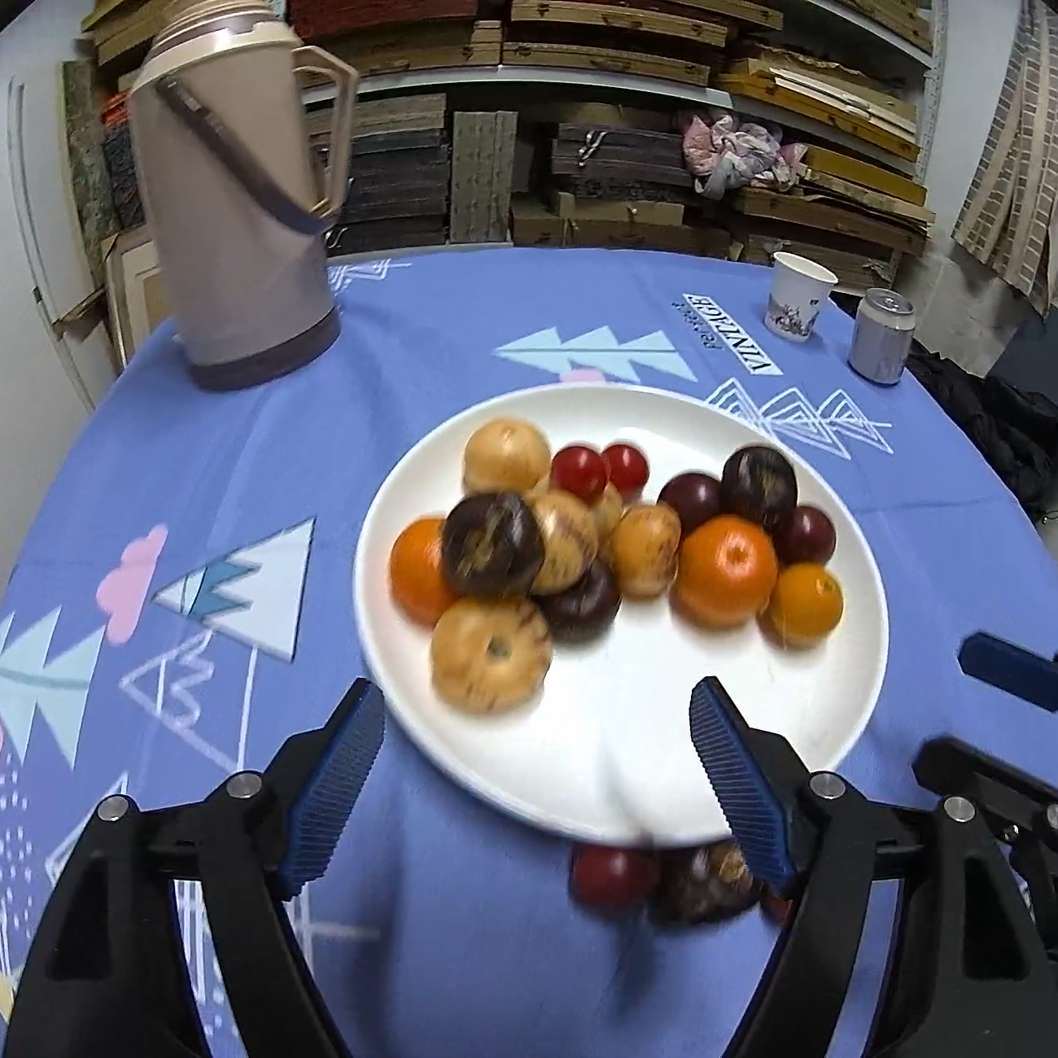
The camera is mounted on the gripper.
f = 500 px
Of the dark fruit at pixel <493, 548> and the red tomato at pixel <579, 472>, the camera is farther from the red tomato.
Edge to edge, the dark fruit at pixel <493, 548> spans 3.7 cm.
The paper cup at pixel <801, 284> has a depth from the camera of 39.7 cm.
